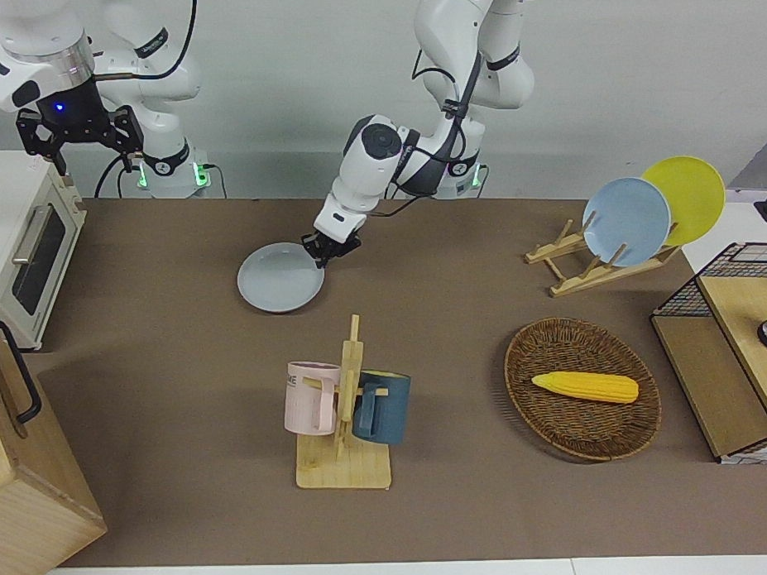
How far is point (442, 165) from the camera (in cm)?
88.7
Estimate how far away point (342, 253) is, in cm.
106.2
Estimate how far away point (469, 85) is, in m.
0.855
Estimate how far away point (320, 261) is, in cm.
107.4
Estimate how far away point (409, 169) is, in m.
0.889
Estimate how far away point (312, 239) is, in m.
1.004
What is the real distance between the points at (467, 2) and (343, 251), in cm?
49.1
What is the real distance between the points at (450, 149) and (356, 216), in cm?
20.1
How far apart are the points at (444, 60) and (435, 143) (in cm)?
13.3
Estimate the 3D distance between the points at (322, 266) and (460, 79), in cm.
45.0
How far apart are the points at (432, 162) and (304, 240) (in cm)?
28.6
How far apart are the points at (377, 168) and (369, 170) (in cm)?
1.4
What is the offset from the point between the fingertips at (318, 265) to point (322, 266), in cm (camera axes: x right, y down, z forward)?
0.7, 0.4, -1.1
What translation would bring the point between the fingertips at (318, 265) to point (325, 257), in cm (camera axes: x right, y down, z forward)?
1.4, -1.4, -3.1
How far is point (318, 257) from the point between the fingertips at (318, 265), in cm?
4.1
